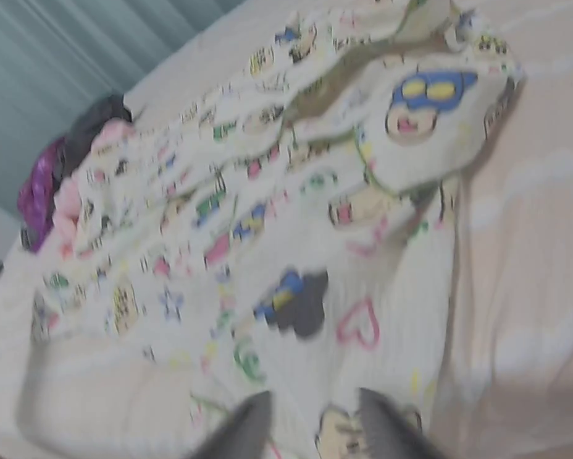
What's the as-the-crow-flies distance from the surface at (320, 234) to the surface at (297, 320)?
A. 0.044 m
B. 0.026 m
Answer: A
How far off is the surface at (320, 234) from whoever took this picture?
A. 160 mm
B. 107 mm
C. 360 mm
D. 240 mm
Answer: A
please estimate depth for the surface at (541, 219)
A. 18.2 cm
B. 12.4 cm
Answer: B
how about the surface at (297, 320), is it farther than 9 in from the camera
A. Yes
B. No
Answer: B
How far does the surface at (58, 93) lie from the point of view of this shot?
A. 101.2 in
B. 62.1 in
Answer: B
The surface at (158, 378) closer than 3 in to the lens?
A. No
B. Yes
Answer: A
